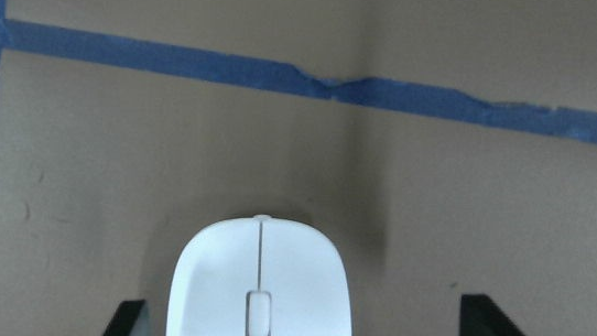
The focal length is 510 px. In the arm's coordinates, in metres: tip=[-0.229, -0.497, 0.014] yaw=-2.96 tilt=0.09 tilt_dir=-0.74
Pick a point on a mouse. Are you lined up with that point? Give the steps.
Mouse: at (257, 312)
Where the gripper would land: (300, 308)
Error right in the picture ≈ -0.013 m
Error up in the picture ≈ 0.001 m
Picture right, in the arm's axes = (cos(yaw), sin(yaw)) = (cos(-2.96), sin(-2.96)) = (-0.984, -0.181)
Picture up, in the arm's axes = (-sin(yaw), cos(yaw)) = (0.181, -0.984)
Move = error right × picture right + error up × picture up = -0.013 × (-0.984, -0.181) + 0.001 × (0.181, -0.984) = (0.013, 0.001) m
Goal = tip + move = (-0.229, -0.497) + (0.013, 0.001) = (-0.216, -0.496) m
Distance to move = √(0.013² + 0.001²) = 0.013 m
Lined up (within 0.02 m)? 0.013 < 0.02, so yes
